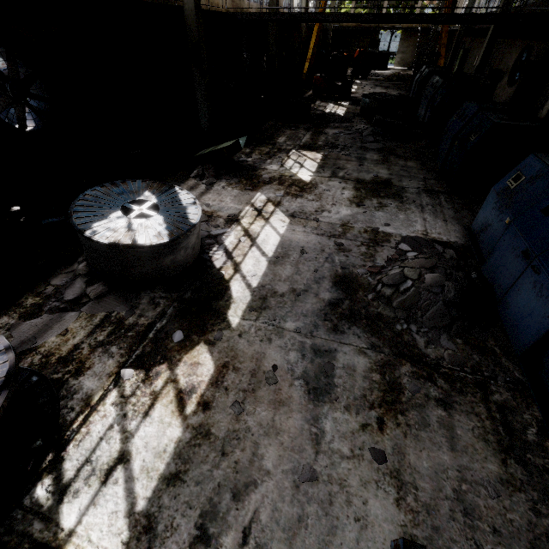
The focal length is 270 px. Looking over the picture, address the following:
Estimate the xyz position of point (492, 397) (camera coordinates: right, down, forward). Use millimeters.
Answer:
(2751, 1551, 3459)

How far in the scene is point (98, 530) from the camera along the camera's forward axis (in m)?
2.49

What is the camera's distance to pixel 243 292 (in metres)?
4.78

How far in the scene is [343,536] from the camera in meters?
2.48

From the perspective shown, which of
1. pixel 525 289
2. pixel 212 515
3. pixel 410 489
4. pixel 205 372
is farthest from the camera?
pixel 525 289

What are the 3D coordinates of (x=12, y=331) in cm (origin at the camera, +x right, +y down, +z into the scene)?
(-391, 85, 410)

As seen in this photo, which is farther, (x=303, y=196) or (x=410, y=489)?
(x=303, y=196)

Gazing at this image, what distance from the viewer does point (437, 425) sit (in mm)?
3207

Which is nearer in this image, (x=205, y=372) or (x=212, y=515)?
(x=212, y=515)

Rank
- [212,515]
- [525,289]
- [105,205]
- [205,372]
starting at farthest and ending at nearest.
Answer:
[105,205] > [525,289] > [205,372] > [212,515]

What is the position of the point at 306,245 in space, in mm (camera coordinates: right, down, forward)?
(688, -614, 5867)

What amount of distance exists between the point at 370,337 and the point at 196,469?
2.80 metres

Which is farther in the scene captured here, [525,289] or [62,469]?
[525,289]

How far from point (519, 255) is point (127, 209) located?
21.7ft

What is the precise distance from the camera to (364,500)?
2678 mm

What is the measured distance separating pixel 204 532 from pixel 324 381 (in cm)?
194

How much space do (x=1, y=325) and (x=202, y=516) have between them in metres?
4.13

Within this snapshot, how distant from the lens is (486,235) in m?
5.61

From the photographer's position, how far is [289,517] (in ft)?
8.45

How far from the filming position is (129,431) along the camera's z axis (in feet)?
10.2

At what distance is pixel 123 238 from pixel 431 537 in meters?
5.09

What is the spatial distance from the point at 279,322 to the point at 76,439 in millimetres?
2810

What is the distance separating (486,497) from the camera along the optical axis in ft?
8.88
